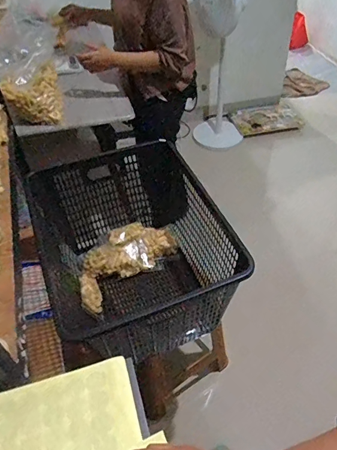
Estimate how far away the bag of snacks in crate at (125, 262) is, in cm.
117.3
